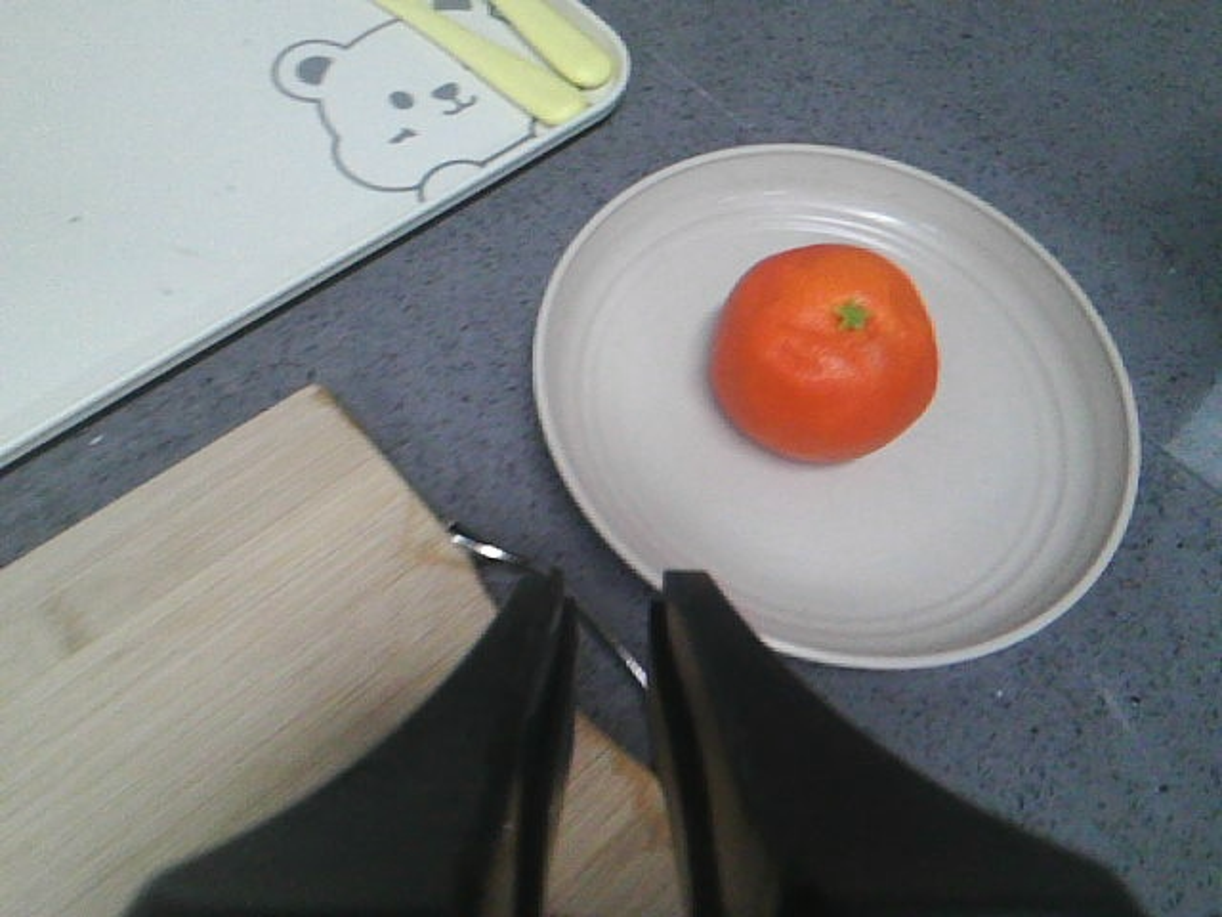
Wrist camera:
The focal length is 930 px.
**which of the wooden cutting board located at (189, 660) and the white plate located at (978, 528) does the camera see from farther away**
The white plate.

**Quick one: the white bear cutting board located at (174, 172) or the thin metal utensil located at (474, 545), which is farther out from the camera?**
The white bear cutting board.

